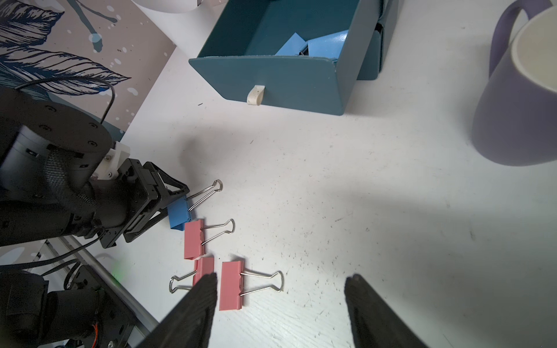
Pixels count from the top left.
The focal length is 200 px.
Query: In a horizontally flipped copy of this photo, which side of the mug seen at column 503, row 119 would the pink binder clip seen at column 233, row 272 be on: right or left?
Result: right
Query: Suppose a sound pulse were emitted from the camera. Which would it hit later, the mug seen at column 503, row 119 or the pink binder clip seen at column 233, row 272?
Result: the pink binder clip
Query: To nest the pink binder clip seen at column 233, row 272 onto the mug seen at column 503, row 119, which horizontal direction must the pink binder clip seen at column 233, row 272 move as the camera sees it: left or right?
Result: right
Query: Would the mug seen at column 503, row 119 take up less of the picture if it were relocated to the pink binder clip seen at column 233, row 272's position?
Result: yes
